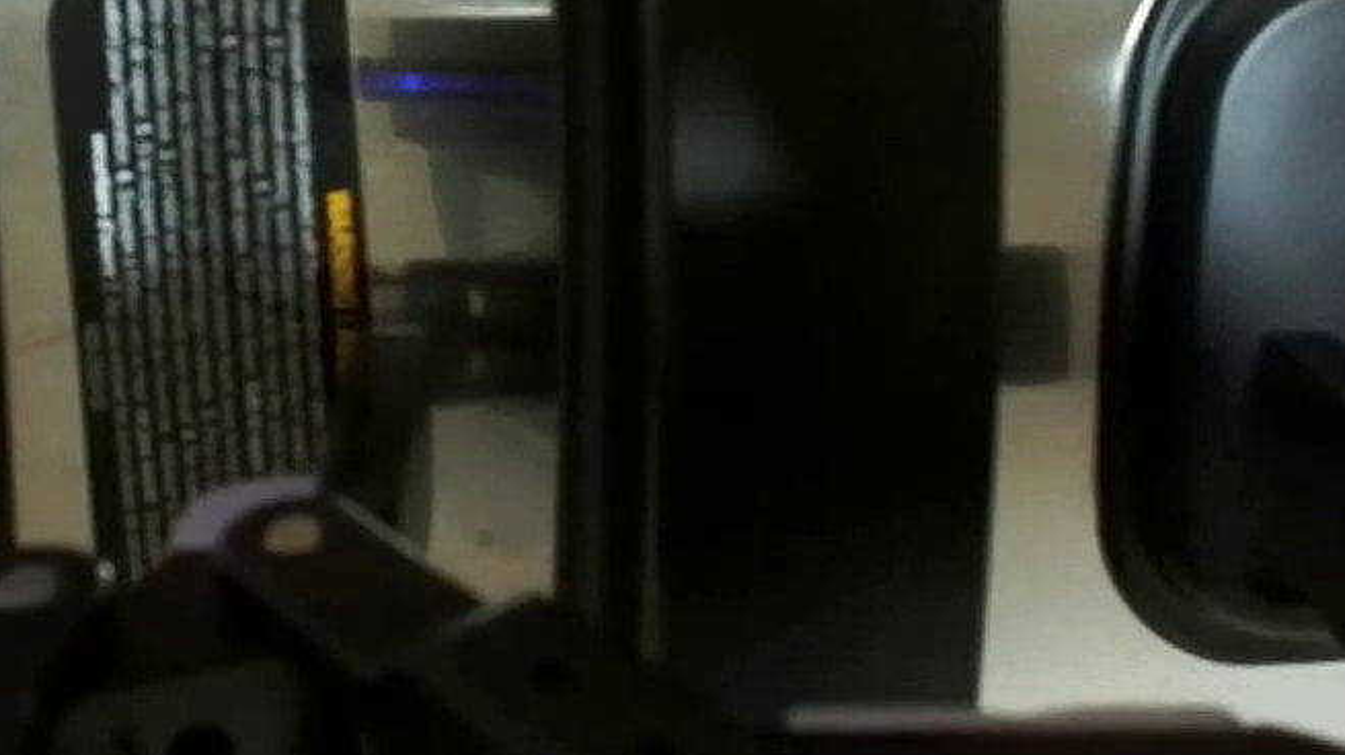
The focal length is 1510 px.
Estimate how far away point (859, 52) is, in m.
0.132
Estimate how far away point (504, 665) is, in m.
0.094
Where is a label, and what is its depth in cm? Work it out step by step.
Location: (204, 107)
Edge pixels: (62, 177), (355, 155)
Size in the image = √((355 − 62)² + (177 − 155)²) = 294 px
Actual size ≈ 3.4 cm
Depth = focal length × actual size / size in the image = 1510 × 3.4 / 294 = 17.5 cm
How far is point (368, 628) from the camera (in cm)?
10.4
